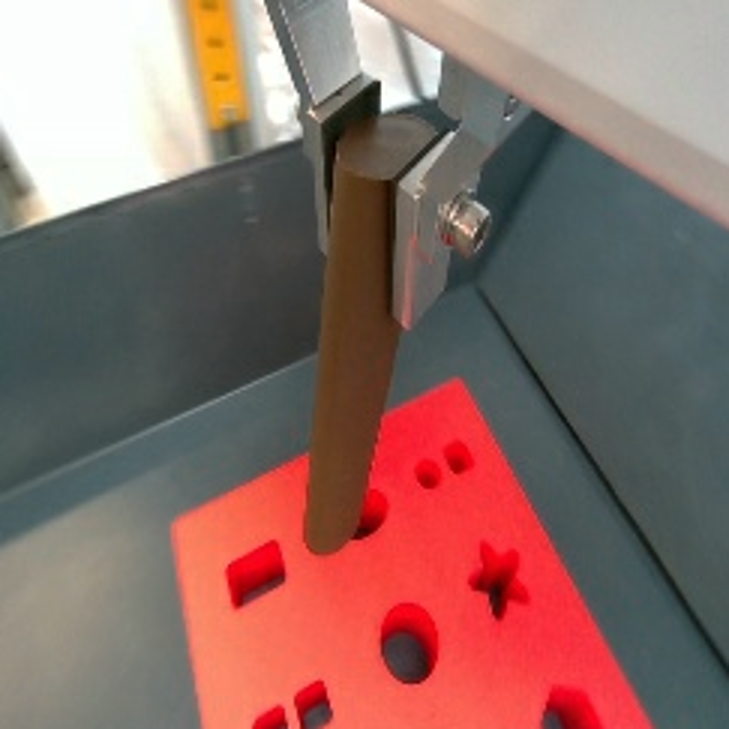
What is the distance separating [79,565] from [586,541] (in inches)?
15.25

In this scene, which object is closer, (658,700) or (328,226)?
(328,226)

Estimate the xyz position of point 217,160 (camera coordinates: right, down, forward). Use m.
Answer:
(-0.125, -0.131, 0.395)

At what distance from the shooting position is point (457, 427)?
0.353 m

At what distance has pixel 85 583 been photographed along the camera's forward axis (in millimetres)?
340

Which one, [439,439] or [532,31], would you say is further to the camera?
[439,439]

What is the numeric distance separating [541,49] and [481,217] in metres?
0.045

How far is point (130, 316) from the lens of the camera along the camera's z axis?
353 millimetres

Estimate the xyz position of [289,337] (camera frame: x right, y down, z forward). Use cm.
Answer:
(-6.9, -1.9, 43.0)

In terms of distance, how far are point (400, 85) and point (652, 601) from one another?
37.6cm

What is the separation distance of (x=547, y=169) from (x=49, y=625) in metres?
0.505

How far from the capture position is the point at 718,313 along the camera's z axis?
13.54 inches

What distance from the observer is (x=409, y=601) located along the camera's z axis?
29.2 cm

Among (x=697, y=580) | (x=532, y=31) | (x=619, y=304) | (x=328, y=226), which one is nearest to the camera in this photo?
(x=532, y=31)

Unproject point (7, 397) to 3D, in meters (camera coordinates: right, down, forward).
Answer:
(-0.263, 0.018, 0.336)

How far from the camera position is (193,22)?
331mm

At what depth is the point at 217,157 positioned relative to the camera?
0.393 meters

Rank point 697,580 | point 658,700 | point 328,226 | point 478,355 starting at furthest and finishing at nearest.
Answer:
point 478,355 > point 697,580 > point 658,700 > point 328,226

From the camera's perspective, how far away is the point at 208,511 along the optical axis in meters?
0.318

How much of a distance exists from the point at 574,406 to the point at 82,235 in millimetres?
396

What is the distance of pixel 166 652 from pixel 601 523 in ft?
1.092

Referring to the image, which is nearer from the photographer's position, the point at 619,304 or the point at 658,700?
the point at 658,700

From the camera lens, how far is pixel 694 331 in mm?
353
